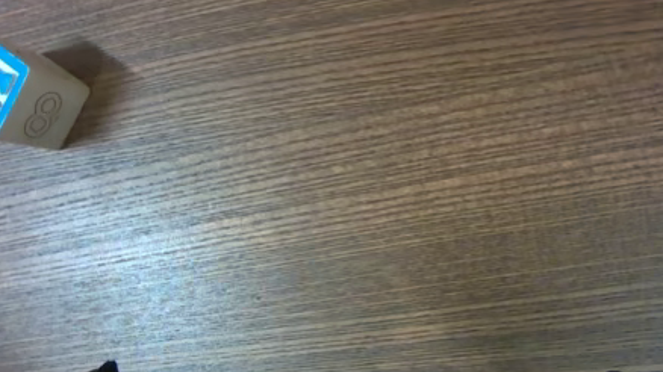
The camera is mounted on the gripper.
- From the camera, how far is the spot at pixel x=538, y=210?
- 0.165 m.
- From the camera, how far is the spot at pixel x=451, y=369?
- 0.168 m.
- From the camera, how far is the spot at pixel x=459, y=121?
- 0.172 m.
